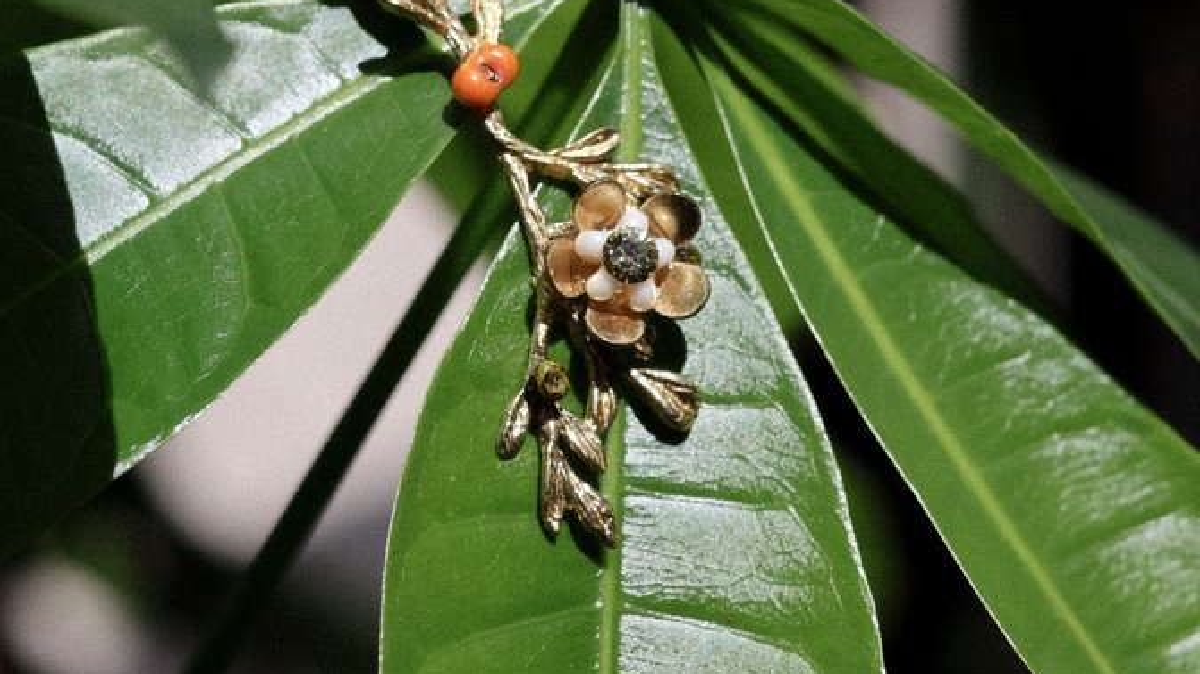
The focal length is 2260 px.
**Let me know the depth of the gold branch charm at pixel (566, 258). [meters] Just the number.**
0.183

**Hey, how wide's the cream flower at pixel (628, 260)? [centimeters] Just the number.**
1.3

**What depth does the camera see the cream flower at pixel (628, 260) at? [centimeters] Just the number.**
18.0

